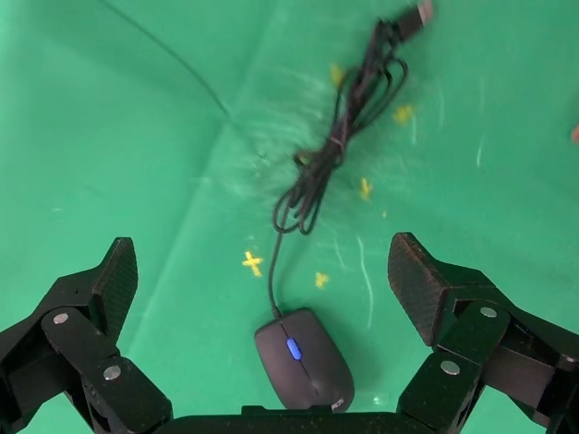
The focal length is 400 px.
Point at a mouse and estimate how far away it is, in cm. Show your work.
Location: (304, 357)
Edge pixels: (270, 379), (336, 346)
Size in the image = √((336 - 270)² + (379 - 346)²) = 74 px
Actual size ≈ 5.8 cm
Distance from the camera = focal length · actual size / size in the image = 400 · 5.8 / 74 = 31.4 cm
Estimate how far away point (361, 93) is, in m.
0.265
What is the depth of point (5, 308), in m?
0.294
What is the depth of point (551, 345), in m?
0.090
